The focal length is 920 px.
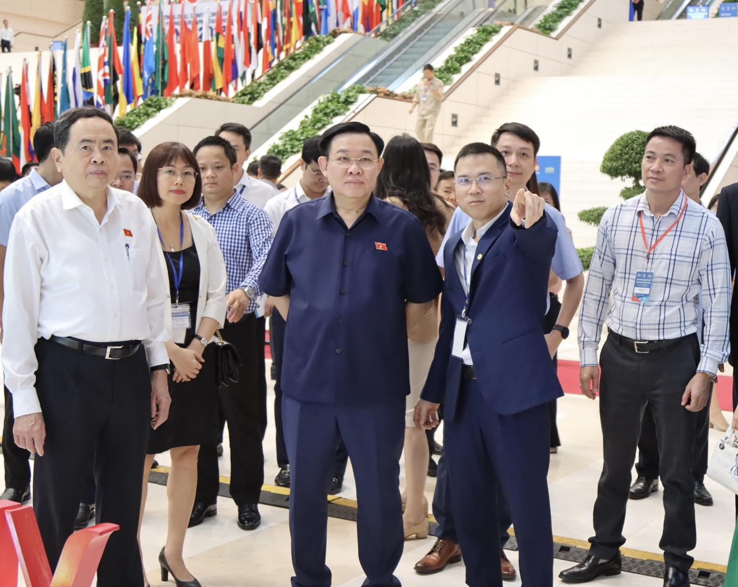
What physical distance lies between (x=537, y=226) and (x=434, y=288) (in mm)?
534

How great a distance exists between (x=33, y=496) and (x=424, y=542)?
1.90 meters

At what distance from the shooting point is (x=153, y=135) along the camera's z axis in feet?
54.1

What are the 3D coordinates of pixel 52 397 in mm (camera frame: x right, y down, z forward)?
(-1023, 335, 2990)

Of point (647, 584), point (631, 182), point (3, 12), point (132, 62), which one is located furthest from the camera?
point (3, 12)

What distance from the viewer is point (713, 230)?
367cm

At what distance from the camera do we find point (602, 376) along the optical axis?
12.7ft

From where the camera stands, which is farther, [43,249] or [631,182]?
[631,182]

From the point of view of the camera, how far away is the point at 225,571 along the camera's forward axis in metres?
3.96

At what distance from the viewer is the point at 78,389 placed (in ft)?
9.82

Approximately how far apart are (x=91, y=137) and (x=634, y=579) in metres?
2.78

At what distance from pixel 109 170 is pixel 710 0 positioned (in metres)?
23.5

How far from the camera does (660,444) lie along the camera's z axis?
3773 mm

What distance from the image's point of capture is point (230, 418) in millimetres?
4527

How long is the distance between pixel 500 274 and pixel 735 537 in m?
1.24

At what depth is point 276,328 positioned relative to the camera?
5230 mm

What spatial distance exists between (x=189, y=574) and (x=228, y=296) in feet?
4.28

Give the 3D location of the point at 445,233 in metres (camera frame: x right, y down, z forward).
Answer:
(0.36, -0.28, 4.29)

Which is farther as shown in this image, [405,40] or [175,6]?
[175,6]

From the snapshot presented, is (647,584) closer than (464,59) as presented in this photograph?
Yes

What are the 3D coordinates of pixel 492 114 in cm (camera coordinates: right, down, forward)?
(241, -350, 1809)

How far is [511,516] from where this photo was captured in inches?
134

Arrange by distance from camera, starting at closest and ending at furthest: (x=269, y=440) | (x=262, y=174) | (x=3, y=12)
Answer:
(x=269, y=440) < (x=262, y=174) < (x=3, y=12)
